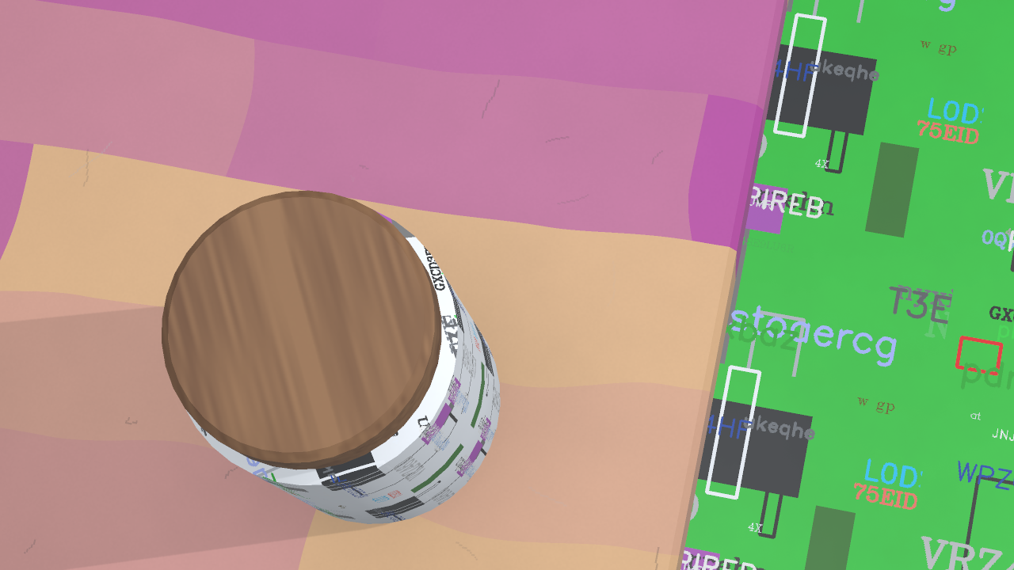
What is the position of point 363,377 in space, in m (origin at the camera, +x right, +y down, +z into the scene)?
(-0.031, 0.020, 0.443)

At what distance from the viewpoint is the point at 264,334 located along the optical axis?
0.447m

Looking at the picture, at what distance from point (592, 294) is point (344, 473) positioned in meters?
0.119

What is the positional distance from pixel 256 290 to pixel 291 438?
34mm

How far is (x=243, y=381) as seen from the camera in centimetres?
44.5

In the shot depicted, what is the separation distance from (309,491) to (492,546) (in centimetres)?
8.5

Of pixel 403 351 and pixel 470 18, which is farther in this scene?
pixel 470 18

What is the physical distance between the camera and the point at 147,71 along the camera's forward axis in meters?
0.582

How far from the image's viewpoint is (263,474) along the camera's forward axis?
0.460 m

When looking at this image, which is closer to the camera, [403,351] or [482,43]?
[403,351]

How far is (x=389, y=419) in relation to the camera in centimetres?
44.2

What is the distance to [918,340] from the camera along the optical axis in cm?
148.4

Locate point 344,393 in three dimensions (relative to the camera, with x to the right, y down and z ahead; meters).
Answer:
(-0.035, 0.023, 0.442)

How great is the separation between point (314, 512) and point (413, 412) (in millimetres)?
107

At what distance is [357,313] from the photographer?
1.463 ft

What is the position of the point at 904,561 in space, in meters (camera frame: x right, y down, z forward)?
(0.279, 0.195, 1.451)

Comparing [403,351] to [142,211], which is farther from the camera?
[142,211]

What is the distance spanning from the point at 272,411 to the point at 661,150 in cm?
16.2

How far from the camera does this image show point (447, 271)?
559 millimetres

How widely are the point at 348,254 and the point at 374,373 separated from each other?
1.07 inches

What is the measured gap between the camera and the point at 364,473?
0.458m
